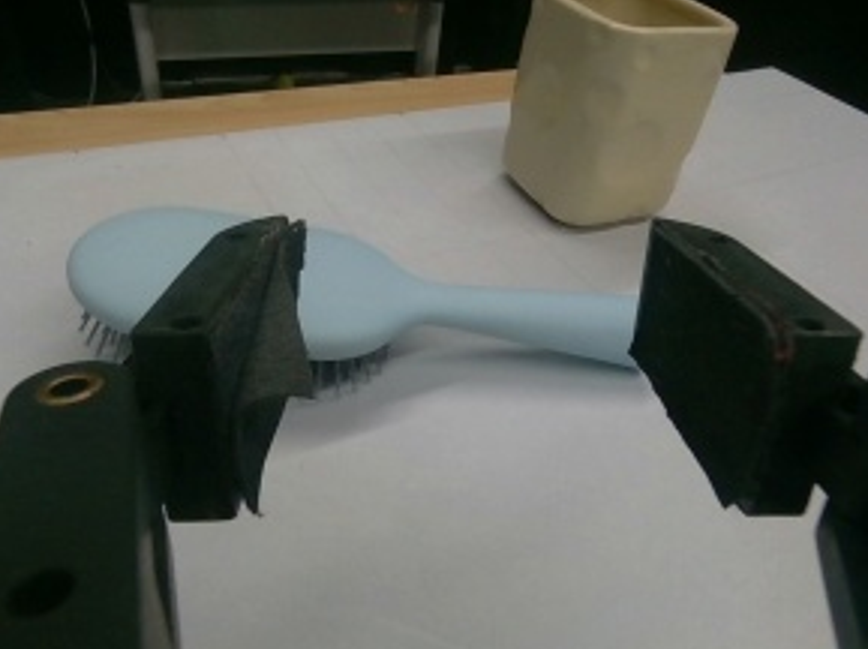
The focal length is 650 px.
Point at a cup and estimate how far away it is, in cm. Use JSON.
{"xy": [629, 46], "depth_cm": 28.8}
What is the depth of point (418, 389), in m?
0.254
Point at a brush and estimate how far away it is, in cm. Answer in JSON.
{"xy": [367, 301], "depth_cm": 23.6}
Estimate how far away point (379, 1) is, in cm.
170.0
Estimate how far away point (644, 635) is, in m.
0.190
